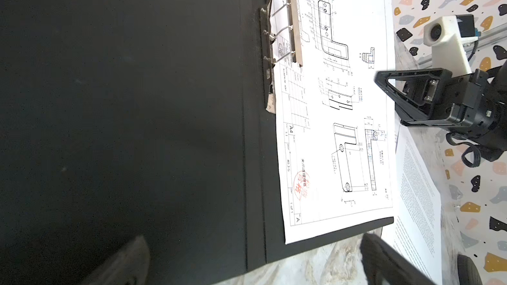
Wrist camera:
### If the photo were rotated 90 degrees clockwise, which would be further right: the red stamp located at <300, 184> or the metal spine clip located at <283, 46>? Answer in JSON.
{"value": "the metal spine clip"}

### If the photo were rotated 90 degrees clockwise, which would be further right: the red stamp located at <300, 184> or the metal spine clip located at <283, 46>? Answer in JSON.
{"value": "the metal spine clip"}

